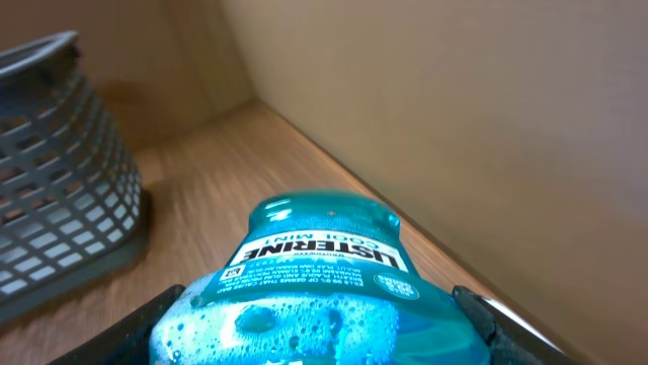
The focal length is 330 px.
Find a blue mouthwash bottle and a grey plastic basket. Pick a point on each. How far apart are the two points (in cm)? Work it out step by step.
Blue mouthwash bottle: at (318, 298), depth ≈ 7.2 cm
Grey plastic basket: at (73, 197), depth ≈ 39.6 cm
Difference across the image ≈ 30.1 cm
Depth difference = 39.6 - 7.2 = 32.4 cm
Total distance = sqrt(difference across the image^2 + depth difference^2) = sqrt(30.1^2 + 32.4^2) = 44.2 cm
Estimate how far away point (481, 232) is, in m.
0.33
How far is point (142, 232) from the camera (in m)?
0.50
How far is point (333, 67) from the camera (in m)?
0.43
